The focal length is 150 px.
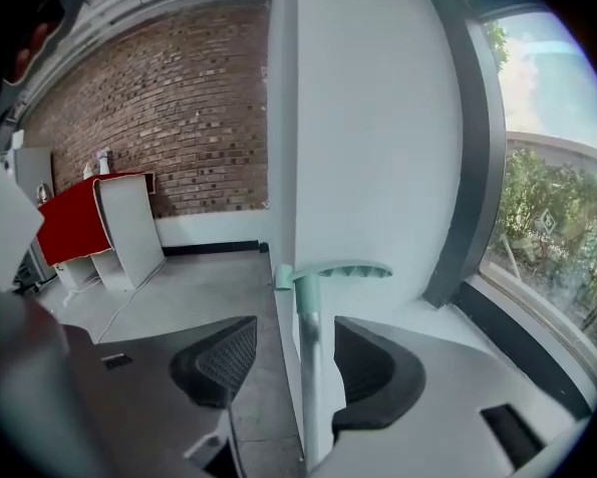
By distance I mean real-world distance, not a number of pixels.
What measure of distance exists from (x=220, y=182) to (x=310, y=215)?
1209mm

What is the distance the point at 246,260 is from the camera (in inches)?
43.46

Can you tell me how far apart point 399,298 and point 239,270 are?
3.167ft

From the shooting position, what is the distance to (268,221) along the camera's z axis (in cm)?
124.3

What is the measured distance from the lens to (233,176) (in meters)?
1.079

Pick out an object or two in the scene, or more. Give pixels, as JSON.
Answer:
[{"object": "pole", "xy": [311, 390]}]

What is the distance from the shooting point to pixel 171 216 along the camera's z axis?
3.444ft

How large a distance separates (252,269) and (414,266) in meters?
0.956

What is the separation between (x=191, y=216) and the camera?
3.556 feet

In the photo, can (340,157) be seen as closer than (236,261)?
Yes

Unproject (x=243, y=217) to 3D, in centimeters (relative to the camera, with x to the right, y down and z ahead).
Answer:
(-45.1, -17.8, 118.7)

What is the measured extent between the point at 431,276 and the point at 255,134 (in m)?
1.304

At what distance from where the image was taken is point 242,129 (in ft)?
3.168

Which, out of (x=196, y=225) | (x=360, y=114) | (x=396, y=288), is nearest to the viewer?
(x=360, y=114)

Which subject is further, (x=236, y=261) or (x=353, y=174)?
(x=236, y=261)

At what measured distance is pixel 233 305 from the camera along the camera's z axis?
2.298ft

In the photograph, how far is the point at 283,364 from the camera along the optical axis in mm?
448

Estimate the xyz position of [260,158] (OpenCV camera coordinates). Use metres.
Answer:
(-0.294, -0.631, 1.080)
